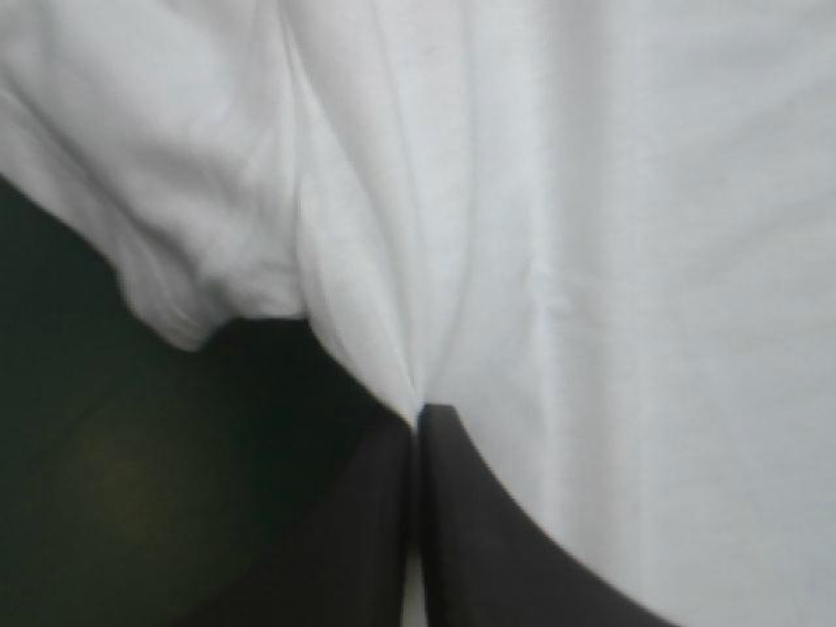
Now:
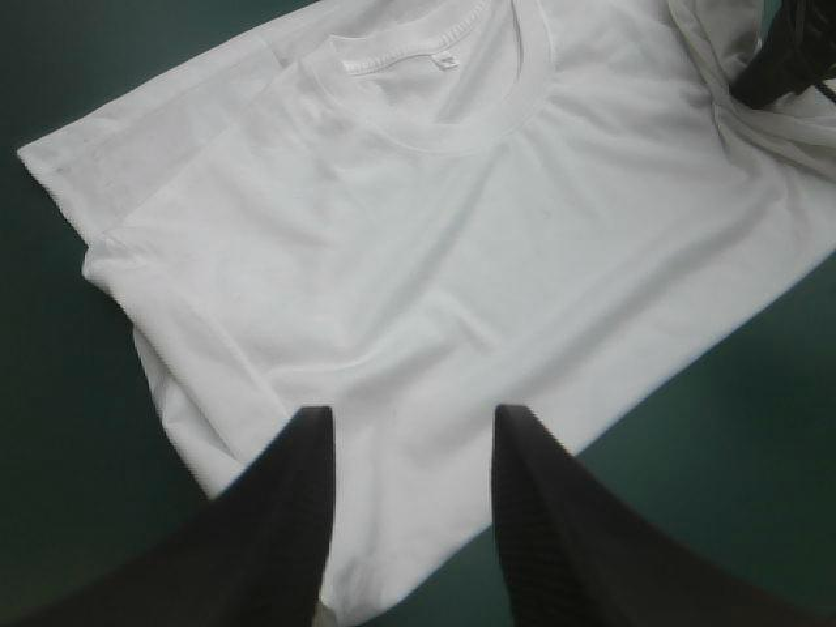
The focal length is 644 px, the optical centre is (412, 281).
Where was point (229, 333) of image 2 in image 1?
out of view
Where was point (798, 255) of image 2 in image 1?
out of view
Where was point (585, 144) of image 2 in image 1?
out of view
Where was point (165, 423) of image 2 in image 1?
out of view
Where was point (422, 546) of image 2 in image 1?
out of view
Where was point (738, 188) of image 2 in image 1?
out of view
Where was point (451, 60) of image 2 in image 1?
out of view
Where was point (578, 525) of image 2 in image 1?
on the gripper
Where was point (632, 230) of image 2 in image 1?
out of view
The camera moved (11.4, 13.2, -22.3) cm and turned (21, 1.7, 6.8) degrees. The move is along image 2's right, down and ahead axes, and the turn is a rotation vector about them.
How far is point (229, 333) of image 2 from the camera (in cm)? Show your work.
In image 1: out of view, so can't triangulate
Depth by eye ≈ 34.6 cm
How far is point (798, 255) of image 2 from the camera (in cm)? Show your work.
In image 1: out of view, so can't triangulate
Depth by eye ≈ 42.7 cm
